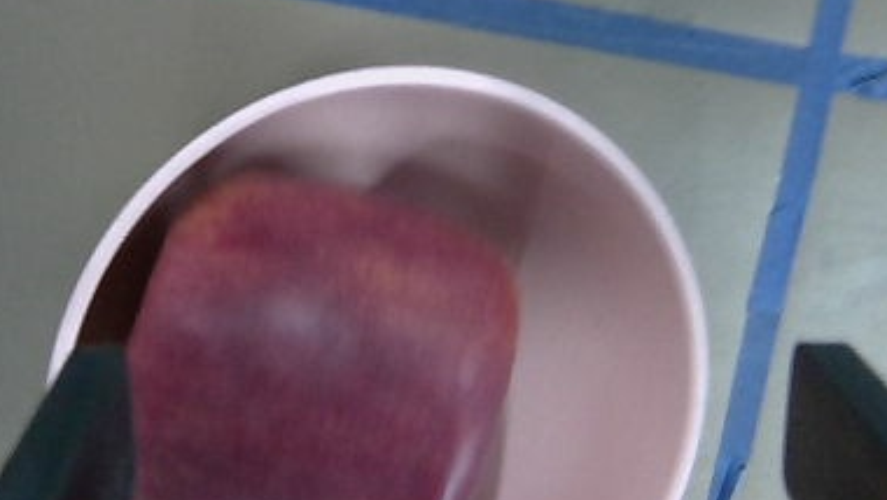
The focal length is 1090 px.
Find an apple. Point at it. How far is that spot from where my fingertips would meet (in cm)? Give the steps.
Where the fingertips would meet: at (454, 382), depth ≈ 15.9 cm
Apple: at (323, 342), depth ≈ 19.1 cm
Ahead = object depth - fingertip depth = 19.1 - 15.9 = 3.2 cm
Right of the fingertips ≈ -2.1 cm
Down from the fingertips ≈ 0.1 cm
Total distance = sqrt(ahead^2 + right^2 + down^2) = sqrt(3.2^2 + (-2.1)^2 + 0.1^2) = 3.8 cm
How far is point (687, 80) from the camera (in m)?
0.263
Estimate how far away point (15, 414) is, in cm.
23.2
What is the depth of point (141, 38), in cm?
22.9
